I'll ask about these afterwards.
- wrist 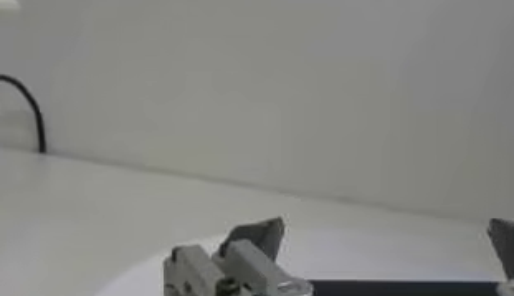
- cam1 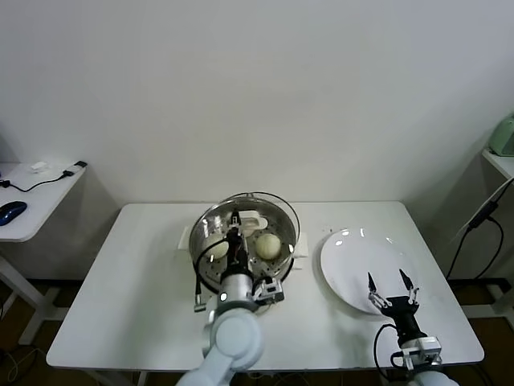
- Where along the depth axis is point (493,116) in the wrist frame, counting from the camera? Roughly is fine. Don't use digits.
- fifty-five centimetres
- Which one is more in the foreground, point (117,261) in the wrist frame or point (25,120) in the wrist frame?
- point (117,261) in the wrist frame
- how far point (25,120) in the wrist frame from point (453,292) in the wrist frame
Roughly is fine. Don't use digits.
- sixty-two centimetres
